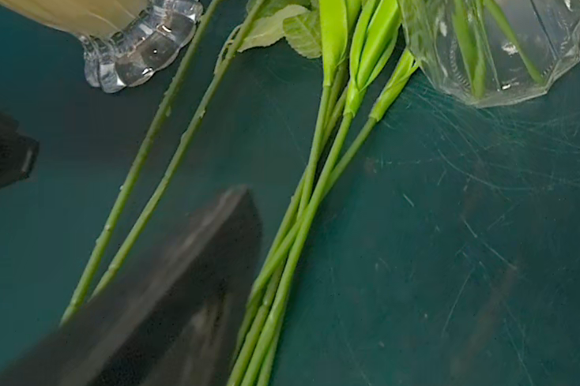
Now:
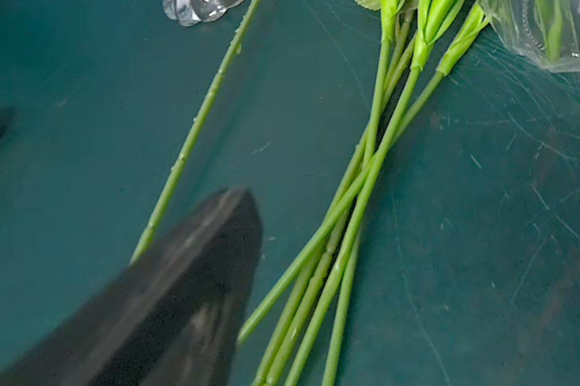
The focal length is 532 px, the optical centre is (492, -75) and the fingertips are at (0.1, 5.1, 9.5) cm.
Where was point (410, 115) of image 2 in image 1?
[343, 162]
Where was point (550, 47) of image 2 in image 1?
[475, 85]
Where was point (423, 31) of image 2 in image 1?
[355, 78]
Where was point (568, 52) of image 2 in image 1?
[491, 88]
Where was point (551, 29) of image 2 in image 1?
[475, 68]
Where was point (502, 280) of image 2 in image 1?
[434, 310]
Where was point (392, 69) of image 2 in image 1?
[328, 118]
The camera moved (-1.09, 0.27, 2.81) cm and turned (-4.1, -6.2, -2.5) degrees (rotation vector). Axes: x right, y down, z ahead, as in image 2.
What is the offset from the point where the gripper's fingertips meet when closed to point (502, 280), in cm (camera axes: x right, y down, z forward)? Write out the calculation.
Match in image 1: (434, 310)
Lens distortion: small, but non-square pixels can throw off triangulation
Depth by eye ≈ 24.1 cm
Right of the camera ≈ 0.4 cm
Down from the camera ≈ 15.1 cm
From the fingertips = (right, down, depth) − fingertips = (0.4, 15.1, 24.1) − (0.1, 5.1, 9.5) = (0.3, 10.0, 14.6) cm
Between the fingers? no
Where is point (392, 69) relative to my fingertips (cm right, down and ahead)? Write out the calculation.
Match in image 1: (328, 118)
Lens distortion: small
Without the rotation = (328, 118) rotated by (4.1, 6.2, 2.5) degrees = (385, 66)
Disparity in x = 385 − 392 = -7 px, too small to triangulate
Depth by eye ≈ 33.1 cm
Right of the camera ≈ -6.2 cm
Down from the camera ≈ 8.4 cm
From the fingertips = (right, down, depth) − fingertips = (-6.2, 8.4, 33.1) − (0.1, 5.1, 9.5) = (-6.3, 3.3, 23.6) cm
Between the fingers? no
